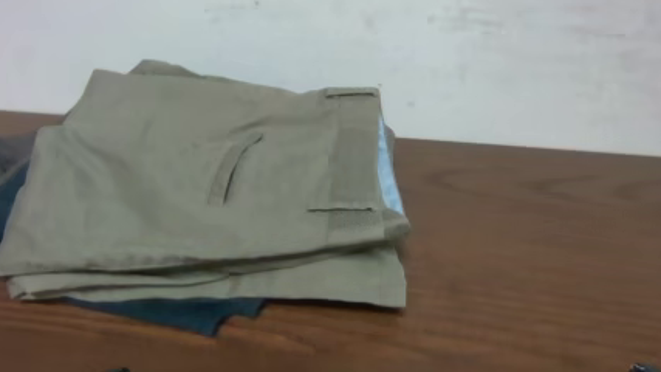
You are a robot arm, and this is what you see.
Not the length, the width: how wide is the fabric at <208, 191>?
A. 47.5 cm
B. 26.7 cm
B
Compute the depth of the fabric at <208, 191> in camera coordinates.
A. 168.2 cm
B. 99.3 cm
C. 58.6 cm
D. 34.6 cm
D
